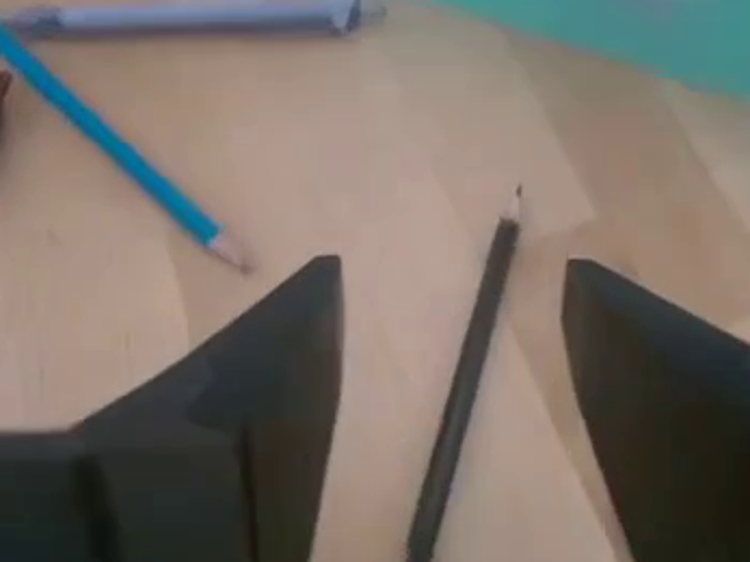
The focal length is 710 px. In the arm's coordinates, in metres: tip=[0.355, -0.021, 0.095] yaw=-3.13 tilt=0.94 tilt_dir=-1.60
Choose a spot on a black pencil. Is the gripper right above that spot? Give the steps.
Black pencil: pixel (465, 381)
Going straight down, the gripper lands at: (412, 455)
Offset right in the picture ≈ 0.015 m
Offset up in the picture ≈ 0.022 m
Picture right, in the arm's axes = (cos(yaw), sin(yaw)) = (cos(-3.13), sin(-3.13)) = (-1.000, -0.012)
Picture up, in the arm's axes = (-sin(yaw), cos(yaw)) = (0.012, -1.000)
Move = offset right × picture right + offset up × picture up = 0.015 × (-1.000, -0.012) + 0.022 × (0.012, -1.000) = (-0.015, -0.022) m
New position = tip + move = (0.355, -0.021) + (-0.015, -0.022) = (0.340, -0.043) m
Distance to move = √((-0.015)² + (-0.022)²) = 0.027 m
Lined up (within 0.02 m)? 0.027 ≥ 0.02, so no
